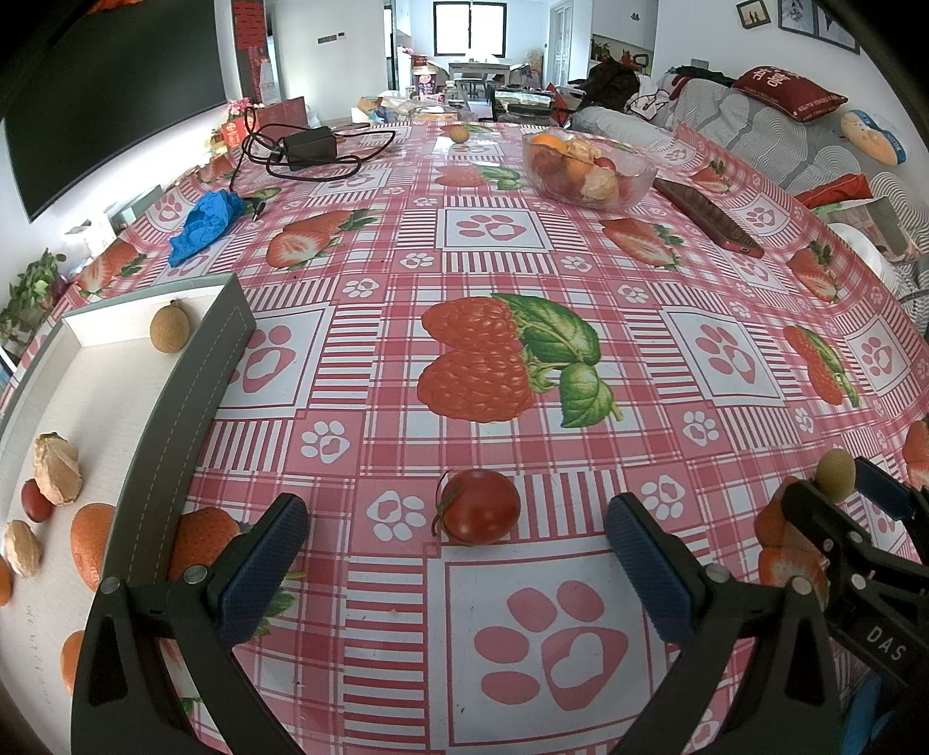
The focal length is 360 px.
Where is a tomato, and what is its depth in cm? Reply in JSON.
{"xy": [479, 506], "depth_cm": 9.8}
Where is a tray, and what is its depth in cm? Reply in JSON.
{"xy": [192, 407], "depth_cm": 11.5}
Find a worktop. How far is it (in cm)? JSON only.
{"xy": [581, 244], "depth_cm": 21.9}
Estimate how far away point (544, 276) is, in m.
0.19
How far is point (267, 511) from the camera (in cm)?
8.8
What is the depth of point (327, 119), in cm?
322.6
